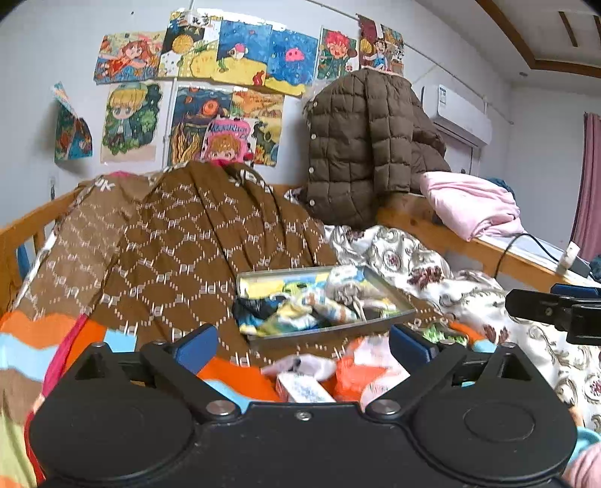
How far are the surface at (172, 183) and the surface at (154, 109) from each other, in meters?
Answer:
Looks like 0.490 meters.
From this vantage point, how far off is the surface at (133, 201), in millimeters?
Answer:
Roughly 770 millimeters from the viewpoint.
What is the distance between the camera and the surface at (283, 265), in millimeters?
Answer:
Its depth is about 785 millimeters.
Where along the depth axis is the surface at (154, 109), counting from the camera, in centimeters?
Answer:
It's 97.6 centimeters away.
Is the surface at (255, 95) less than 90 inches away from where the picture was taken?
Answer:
yes
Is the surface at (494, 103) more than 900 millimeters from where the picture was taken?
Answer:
yes
